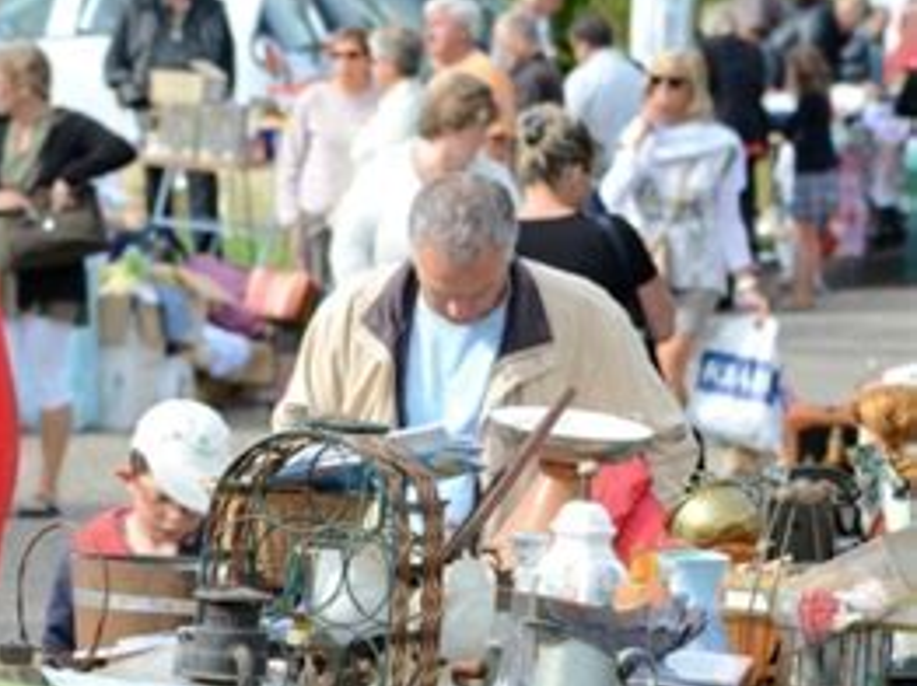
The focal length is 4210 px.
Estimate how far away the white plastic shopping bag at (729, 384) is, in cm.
1092.6
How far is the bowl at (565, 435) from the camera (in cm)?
669.5
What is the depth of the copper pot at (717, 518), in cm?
706.6
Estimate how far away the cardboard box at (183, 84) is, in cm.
1960.9
